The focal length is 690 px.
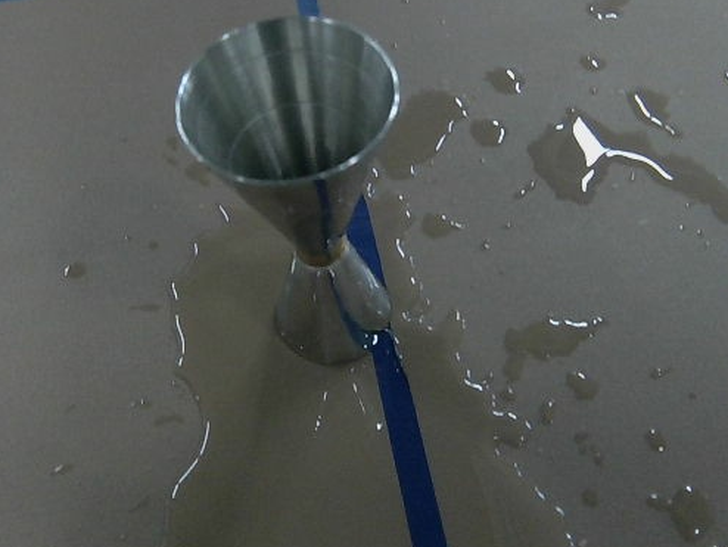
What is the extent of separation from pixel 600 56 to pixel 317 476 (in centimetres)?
21.3

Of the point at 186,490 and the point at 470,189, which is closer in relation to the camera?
the point at 186,490

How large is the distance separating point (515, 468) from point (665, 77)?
18.1cm

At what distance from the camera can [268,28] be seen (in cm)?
16.2

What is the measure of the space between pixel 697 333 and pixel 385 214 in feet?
0.39

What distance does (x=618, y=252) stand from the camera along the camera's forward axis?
0.26 m

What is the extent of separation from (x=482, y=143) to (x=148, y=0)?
174 mm

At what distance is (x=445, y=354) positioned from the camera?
241mm

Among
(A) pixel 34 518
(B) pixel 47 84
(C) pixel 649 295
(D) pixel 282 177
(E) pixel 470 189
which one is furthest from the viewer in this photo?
(B) pixel 47 84

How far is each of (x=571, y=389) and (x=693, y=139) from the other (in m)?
0.12

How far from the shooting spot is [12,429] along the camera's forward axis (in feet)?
0.77

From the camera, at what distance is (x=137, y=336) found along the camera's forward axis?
24.7cm

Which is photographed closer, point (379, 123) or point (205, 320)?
point (379, 123)

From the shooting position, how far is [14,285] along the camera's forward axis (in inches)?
10.13

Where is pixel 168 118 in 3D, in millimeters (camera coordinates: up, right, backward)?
(66, -83, -290)

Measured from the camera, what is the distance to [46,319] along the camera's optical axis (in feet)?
0.82

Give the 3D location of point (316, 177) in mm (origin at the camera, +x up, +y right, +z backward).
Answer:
(21, -11, -151)

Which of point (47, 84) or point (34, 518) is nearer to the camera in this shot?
point (34, 518)

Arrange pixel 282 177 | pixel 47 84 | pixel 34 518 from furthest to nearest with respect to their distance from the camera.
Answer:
pixel 47 84 → pixel 34 518 → pixel 282 177

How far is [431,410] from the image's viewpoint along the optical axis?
232 millimetres

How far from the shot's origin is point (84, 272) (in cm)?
25.9

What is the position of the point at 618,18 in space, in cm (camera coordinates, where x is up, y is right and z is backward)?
(11.6, 11.5, -30.7)

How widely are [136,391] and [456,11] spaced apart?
0.704 feet
